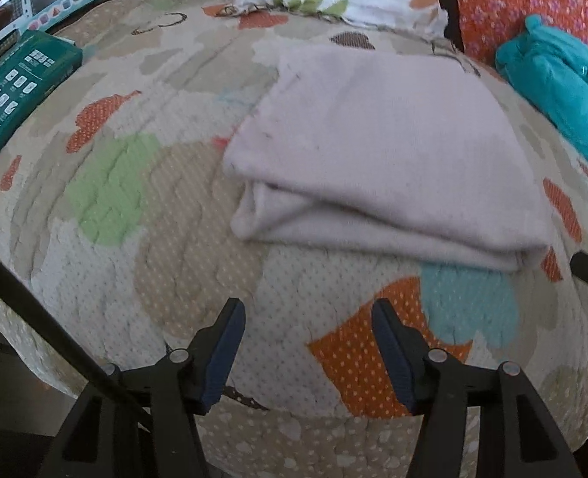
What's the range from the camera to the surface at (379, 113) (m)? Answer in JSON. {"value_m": 0.147}
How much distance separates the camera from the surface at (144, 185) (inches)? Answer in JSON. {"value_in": 6.1}
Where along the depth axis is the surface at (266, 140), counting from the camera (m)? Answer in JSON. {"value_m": 0.137}
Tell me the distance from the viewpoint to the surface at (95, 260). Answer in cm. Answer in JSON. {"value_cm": 13.2}
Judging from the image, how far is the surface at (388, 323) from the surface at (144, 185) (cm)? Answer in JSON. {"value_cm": 16.5}
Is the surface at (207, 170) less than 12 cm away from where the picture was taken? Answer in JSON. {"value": false}
